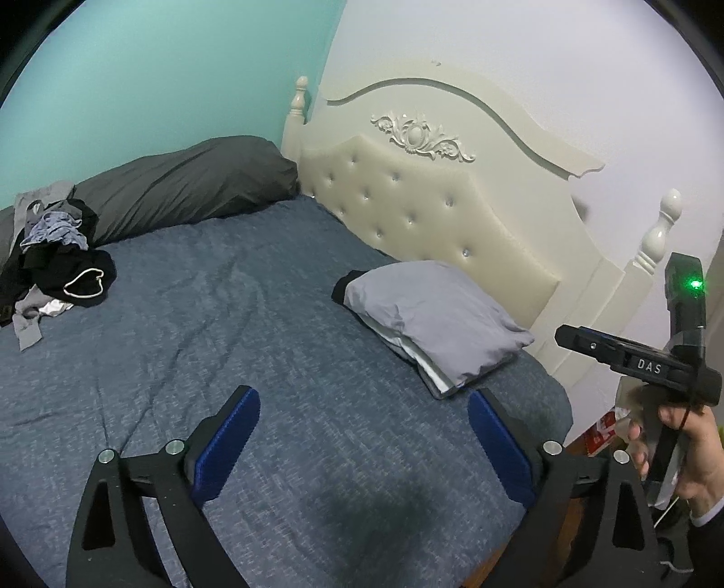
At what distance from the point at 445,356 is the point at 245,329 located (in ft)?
1.273

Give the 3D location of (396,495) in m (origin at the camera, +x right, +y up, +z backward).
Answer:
(0.046, -0.272, -0.332)

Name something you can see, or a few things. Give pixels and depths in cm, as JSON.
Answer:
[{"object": "dark grey bolster", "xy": [181, 190], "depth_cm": 71.6}, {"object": "mottled blue bedspread", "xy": [226, 326], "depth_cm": 51.9}, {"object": "tufted cream headboard", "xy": [421, 199], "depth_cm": 74.0}]

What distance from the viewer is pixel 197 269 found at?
637 mm

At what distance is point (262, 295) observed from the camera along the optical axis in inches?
24.63

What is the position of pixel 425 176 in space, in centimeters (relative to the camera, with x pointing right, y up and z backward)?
(17.1, 36.7, -70.6)

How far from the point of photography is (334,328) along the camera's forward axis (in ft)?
1.942

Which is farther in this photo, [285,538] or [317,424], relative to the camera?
[317,424]

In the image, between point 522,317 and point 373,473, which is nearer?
point 373,473

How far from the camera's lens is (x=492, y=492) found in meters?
0.344

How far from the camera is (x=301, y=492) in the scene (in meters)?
0.311

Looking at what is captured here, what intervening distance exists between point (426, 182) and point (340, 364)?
1.789 ft

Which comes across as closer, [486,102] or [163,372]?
[163,372]

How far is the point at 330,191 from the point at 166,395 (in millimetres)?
886

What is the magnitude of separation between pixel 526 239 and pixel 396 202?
0.400m

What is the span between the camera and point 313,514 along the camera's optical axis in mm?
288

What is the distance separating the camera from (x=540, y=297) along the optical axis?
59.3cm

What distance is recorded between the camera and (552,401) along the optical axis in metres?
0.511
